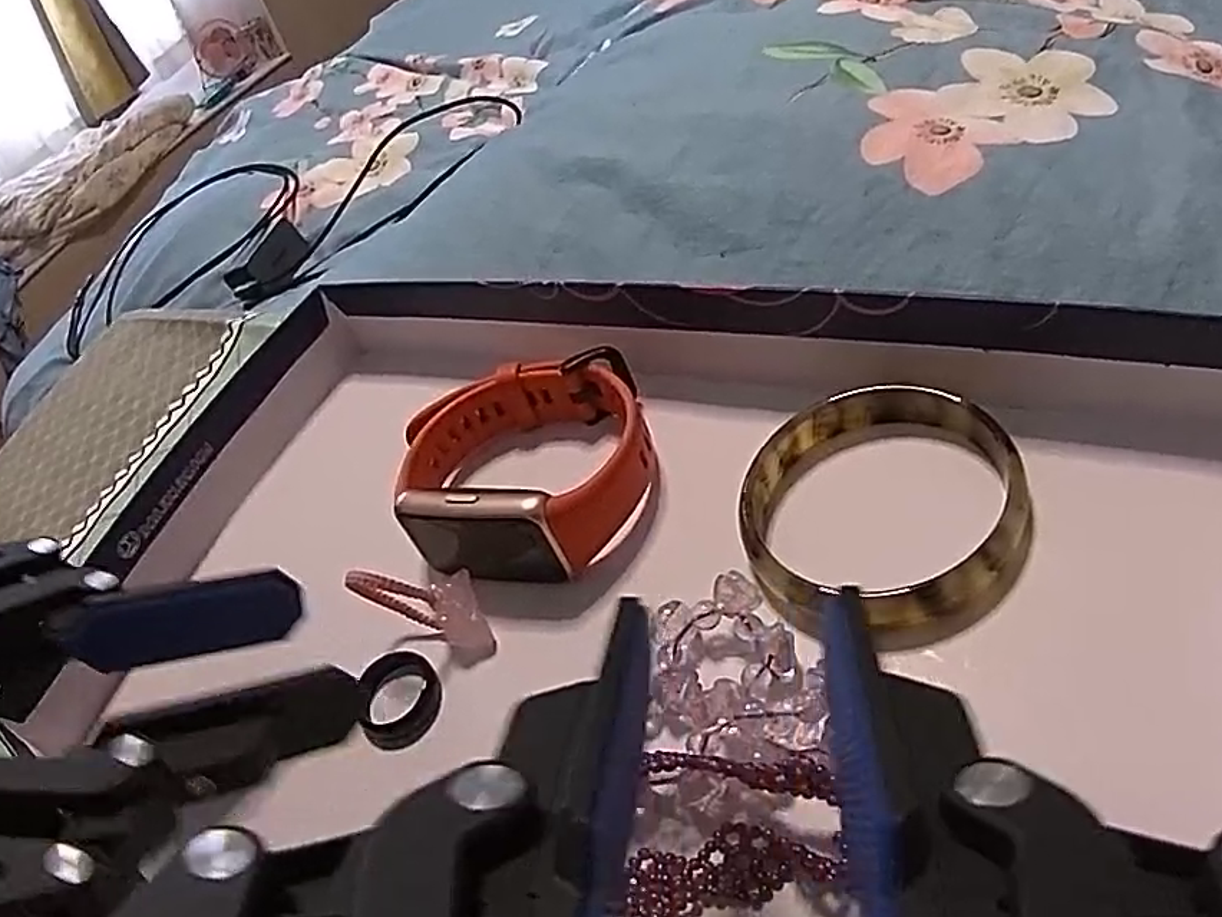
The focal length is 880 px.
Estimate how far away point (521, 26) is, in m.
0.951
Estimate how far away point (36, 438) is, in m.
0.352
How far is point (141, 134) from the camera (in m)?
1.789
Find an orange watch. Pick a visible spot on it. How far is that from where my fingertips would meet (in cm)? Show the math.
Where the fingertips would meet: at (739, 649), depth ≈ 12.9 cm
Orange watch: at (540, 537), depth ≈ 18.8 cm
Ahead = object depth - fingertip depth = 18.8 - 12.9 = 5.9 cm
Right of the fingertips ≈ -4.3 cm
Down from the fingertips ≈ -0.8 cm
Straight-line distance = sqrt(ahead^2 + right^2 + down^2) = sqrt(5.9^2 + (-4.3)^2 + (-0.8)^2) = 7.3 cm
